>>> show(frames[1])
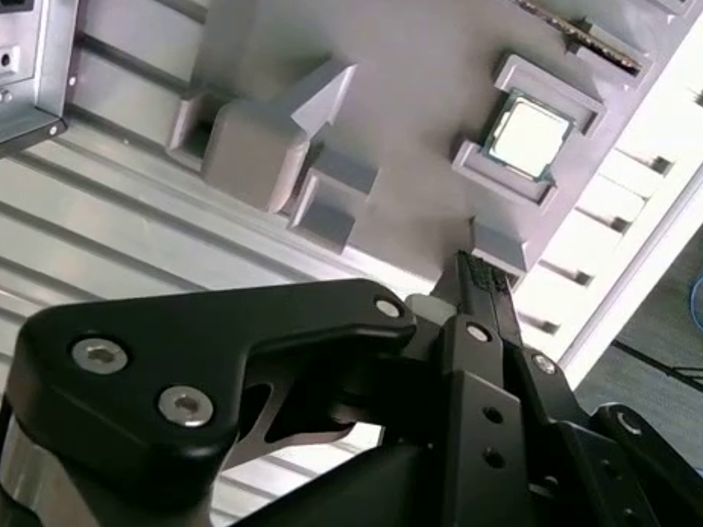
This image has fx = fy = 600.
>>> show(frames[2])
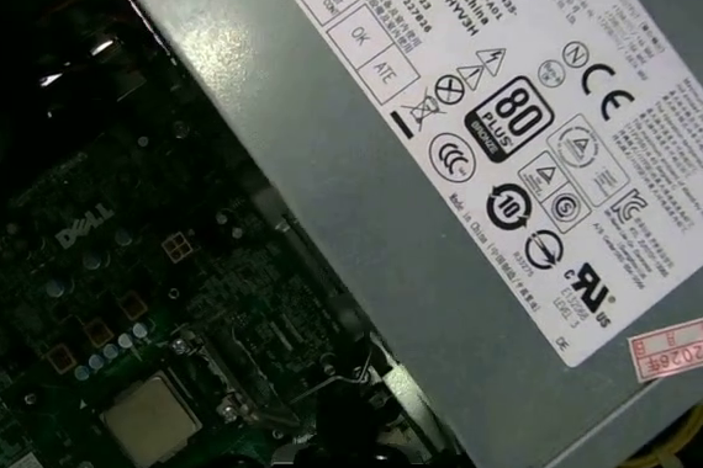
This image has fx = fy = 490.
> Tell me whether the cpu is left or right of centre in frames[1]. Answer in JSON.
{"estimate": "right"}
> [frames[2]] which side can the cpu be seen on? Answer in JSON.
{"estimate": "left"}
